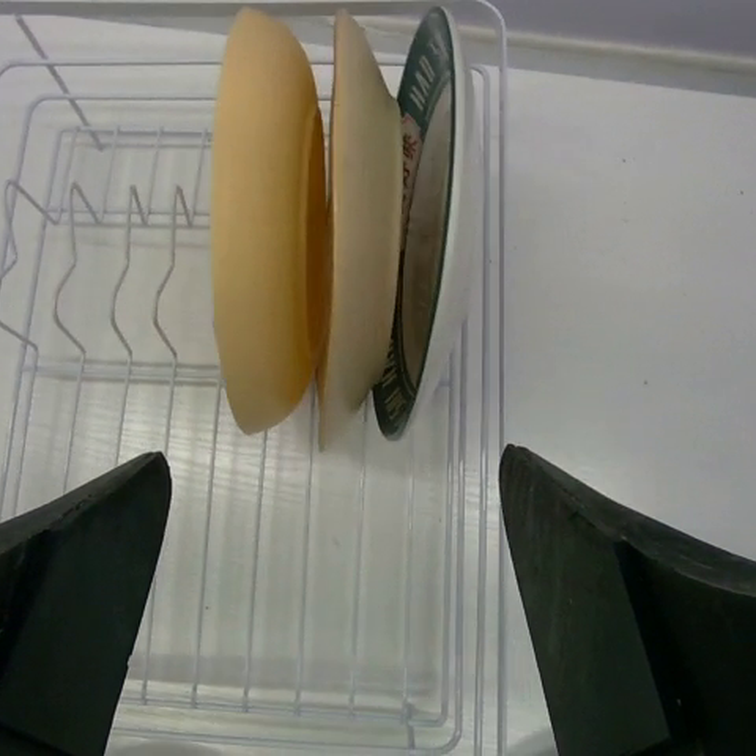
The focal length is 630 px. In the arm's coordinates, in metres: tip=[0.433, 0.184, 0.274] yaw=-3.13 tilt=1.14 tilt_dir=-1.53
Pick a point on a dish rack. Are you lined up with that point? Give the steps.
Dish rack: pixel (87, 410)
Spot straight below the gripper: (377, 519)
Gap right in the picture ≈ -0.188 m
Gap up in the picture ≈ 0.072 m
Picture right, in the arm's axes = (cos(yaw), sin(yaw)) = (cos(-3.13), sin(-3.13)) = (-1.000, -0.012)
Picture up, in the arm's axes = (-sin(yaw), cos(yaw)) = (0.012, -1.000)
Move = gap right × picture right + gap up × picture up = -0.188 × (-1.000, -0.012) + 0.072 × (0.012, -1.000) = (0.189, -0.070) m
Target = tip + move = (0.433, 0.184) + (0.189, -0.070) = (0.622, 0.114) m
Distance to move = √(0.189² + (-0.070)²) = 0.202 m
Lined up (within 0.02 m)? 0.202 ≥ 0.02, so no
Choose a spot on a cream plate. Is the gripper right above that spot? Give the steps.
Cream plate: pixel (361, 237)
Spot straight below the gripper: (377, 519)
Gap right in the picture ≈ 0.005 m (measured parallel to the ground, though from here the point appears left of the landing spot)
Gap up in the picture ≈ 0.083 m
Picture right, in the arm's axes = (cos(yaw), sin(yaw)) = (cos(-3.13), sin(-3.13)) = (-1.000, -0.012)
Picture up, in the arm's axes = (-sin(yaw), cos(yaw)) = (0.012, -1.000)
Move = gap right × picture right + gap up × picture up = 0.005 × (-1.000, -0.012) + 0.083 × (0.012, -1.000) = (-0.004, -0.083) m
Target = tip + move = (0.433, 0.184) + (-0.004, -0.083) = (0.429, 0.101) m
Distance to move = √((-0.004)² + (-0.083)²) = 0.083 m
Lined up (within 0.02 m)? 0.083 ≥ 0.02, so no
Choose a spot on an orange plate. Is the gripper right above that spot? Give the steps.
Orange plate: pixel (266, 237)
Spot straight below the gripper: (377, 519)
Gap right in the picture ≈ -0.027 m
Gap up in the picture ≈ 0.084 m
Picture right, in the arm's axes = (cos(yaw), sin(yaw)) = (cos(-3.13), sin(-3.13)) = (-1.000, -0.012)
Picture up, in the arm's axes = (-sin(yaw), cos(yaw)) = (0.012, -1.000)
Move = gap right × picture right + gap up × picture up = -0.027 × (-1.000, -0.012) + 0.084 × (0.012, -1.000) = (0.028, -0.084) m
Target = tip + move = (0.433, 0.184) + (0.028, -0.084) = (0.461, 0.100) m
Distance to move = √(0.028² + (-0.084)²) = 0.089 m
Lined up (within 0.02 m)? 0.089 ≥ 0.02, so no
